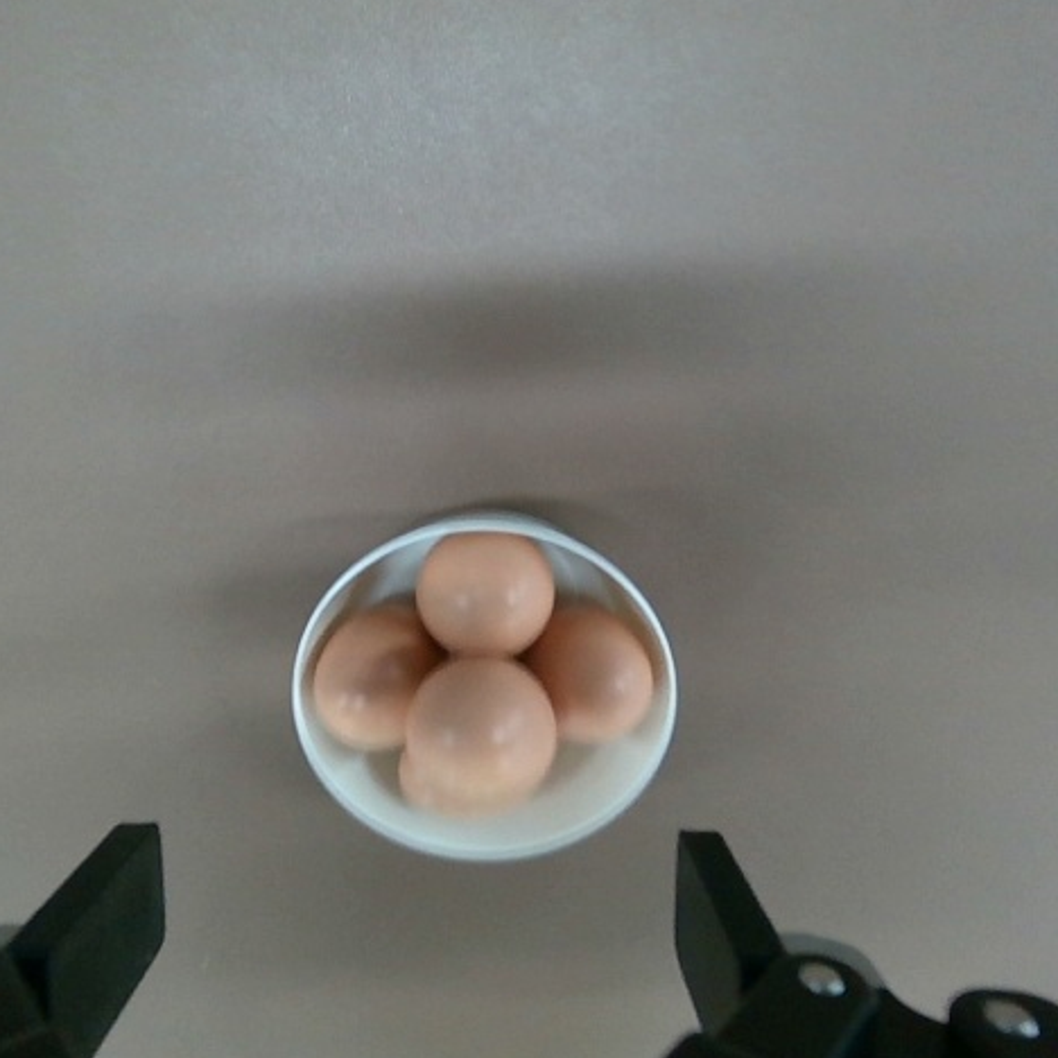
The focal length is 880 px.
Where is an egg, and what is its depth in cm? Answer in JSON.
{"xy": [586, 661], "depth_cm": 26.8}
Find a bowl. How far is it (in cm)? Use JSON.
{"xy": [593, 785], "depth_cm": 29.5}
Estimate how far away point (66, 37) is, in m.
0.254
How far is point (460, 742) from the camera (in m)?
0.261
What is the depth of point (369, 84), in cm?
25.8
